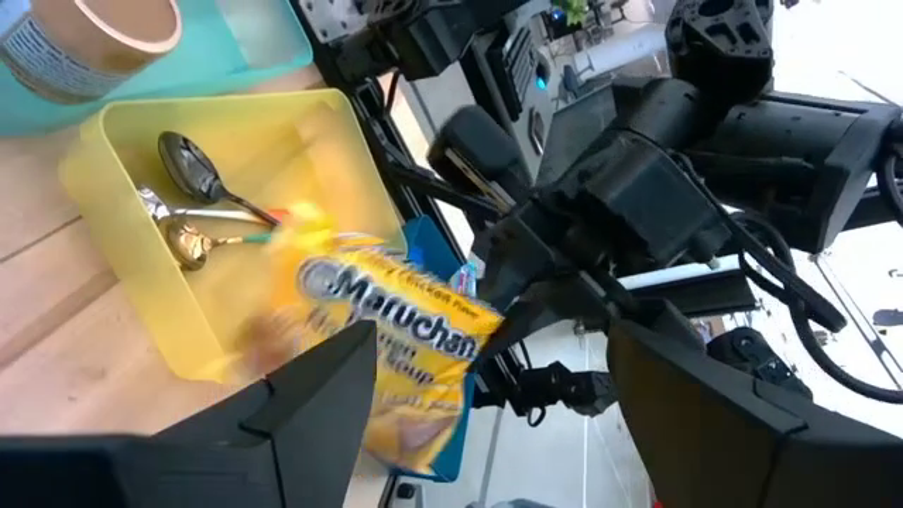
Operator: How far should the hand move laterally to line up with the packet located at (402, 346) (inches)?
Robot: About 1.4 in to the left.
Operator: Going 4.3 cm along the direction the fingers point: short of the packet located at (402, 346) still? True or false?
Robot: True
